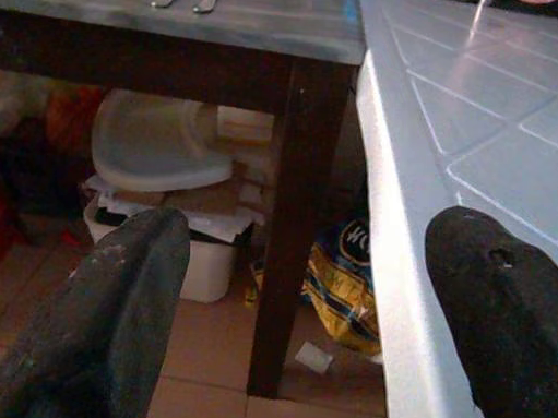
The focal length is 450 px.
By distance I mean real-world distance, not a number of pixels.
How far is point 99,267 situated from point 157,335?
0.02 m

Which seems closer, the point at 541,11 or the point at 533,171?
the point at 533,171

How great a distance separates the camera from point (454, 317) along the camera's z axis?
88mm

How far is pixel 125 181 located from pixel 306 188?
51.4cm

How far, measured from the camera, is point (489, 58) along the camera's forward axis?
0.45 metres

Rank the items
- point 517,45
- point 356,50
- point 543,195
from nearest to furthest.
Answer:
point 543,195
point 356,50
point 517,45

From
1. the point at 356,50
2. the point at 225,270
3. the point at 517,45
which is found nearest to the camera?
the point at 356,50

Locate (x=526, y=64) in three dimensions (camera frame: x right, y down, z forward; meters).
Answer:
(0.251, -0.146, 0.448)

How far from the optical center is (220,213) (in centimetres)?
92.4

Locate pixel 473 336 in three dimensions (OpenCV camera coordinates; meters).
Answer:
(0.035, 0.023, 0.079)

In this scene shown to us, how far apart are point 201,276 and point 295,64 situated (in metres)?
0.61

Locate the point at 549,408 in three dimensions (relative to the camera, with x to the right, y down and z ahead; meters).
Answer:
(0.037, 0.028, 0.061)

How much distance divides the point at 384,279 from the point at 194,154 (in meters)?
0.86

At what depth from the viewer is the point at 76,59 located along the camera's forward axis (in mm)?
490

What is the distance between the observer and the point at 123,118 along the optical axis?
108.5 centimetres

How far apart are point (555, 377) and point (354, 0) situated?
0.59 meters

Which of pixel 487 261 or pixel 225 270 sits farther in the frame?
pixel 225 270

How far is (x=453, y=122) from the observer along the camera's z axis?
0.31m

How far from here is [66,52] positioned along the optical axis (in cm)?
48.6

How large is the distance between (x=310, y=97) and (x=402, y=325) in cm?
35.1

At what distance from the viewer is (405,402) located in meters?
0.14

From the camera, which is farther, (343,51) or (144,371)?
(343,51)

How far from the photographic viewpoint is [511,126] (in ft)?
1.03
